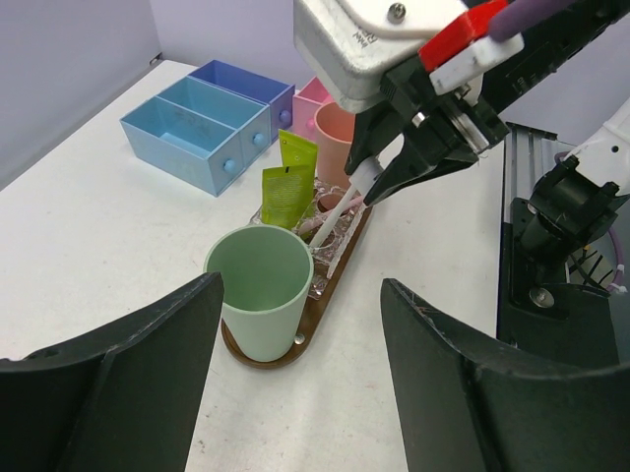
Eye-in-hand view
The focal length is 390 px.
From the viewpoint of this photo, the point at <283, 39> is 74 centimeters away.
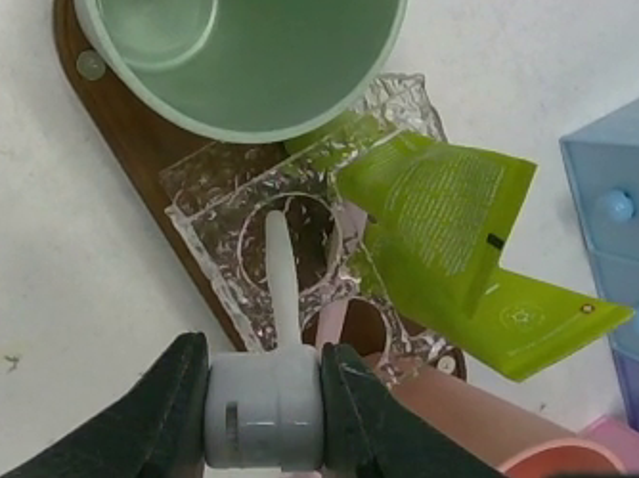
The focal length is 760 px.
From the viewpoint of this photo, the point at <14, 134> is 31 centimeters away.
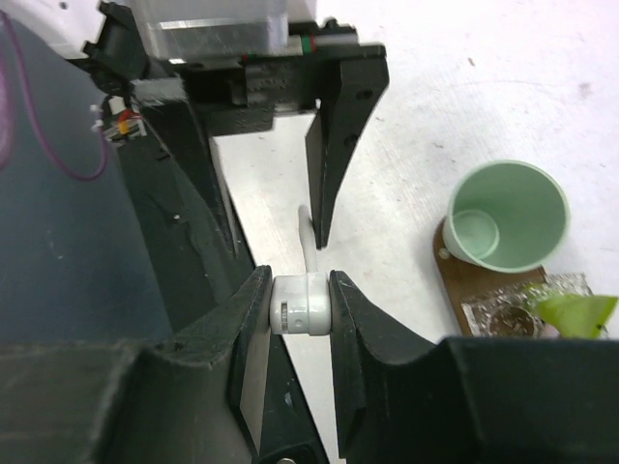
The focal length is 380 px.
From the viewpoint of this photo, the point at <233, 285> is 49 centimeters away.
